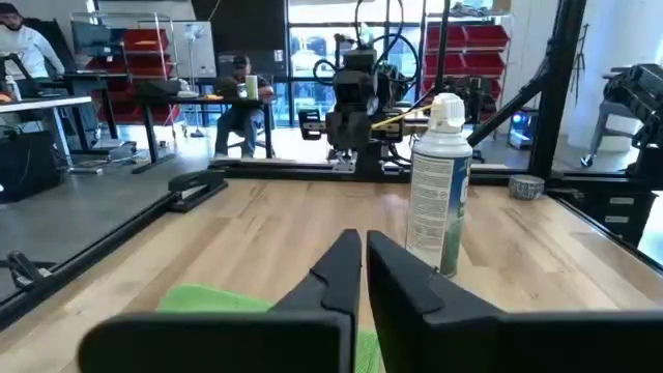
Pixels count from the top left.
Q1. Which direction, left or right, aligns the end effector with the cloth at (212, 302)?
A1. That's left.

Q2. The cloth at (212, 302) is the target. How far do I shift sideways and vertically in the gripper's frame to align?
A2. Move the gripper 13.3 centimetres left and 16.6 centimetres down.

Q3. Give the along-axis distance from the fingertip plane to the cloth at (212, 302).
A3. About 18.1 centimetres along the axis.

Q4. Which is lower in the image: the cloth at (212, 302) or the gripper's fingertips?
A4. In the image, the cloth at (212, 302) appears lower than the gripper's fingertips.

